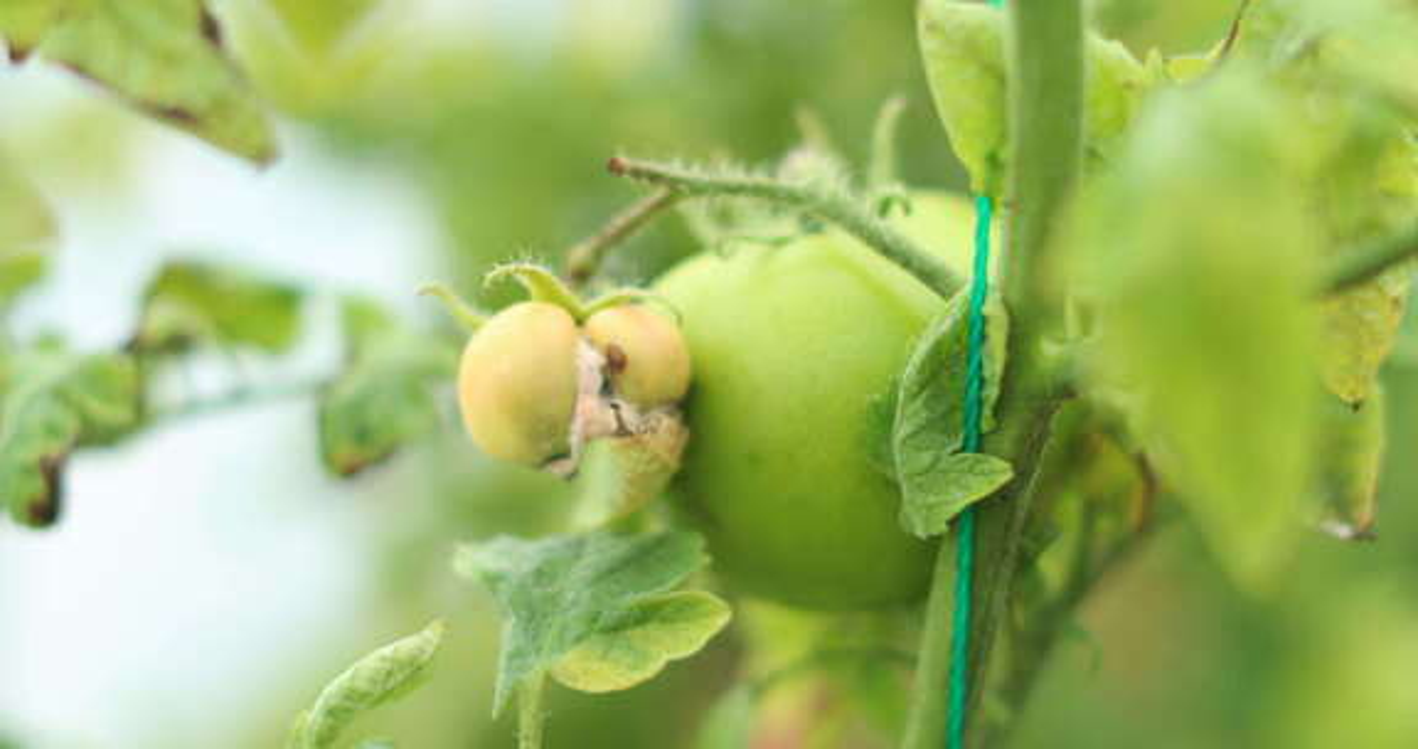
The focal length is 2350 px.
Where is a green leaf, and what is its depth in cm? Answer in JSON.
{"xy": [1214, 304], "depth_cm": 27.0}
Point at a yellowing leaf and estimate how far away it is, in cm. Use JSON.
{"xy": [380, 390], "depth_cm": 50.2}
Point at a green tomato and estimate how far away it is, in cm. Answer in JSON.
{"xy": [806, 412], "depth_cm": 41.3}
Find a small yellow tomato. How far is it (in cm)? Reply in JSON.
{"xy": [520, 383], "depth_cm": 39.5}
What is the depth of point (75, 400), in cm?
47.7
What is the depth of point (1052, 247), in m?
0.356
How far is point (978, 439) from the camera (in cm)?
38.0
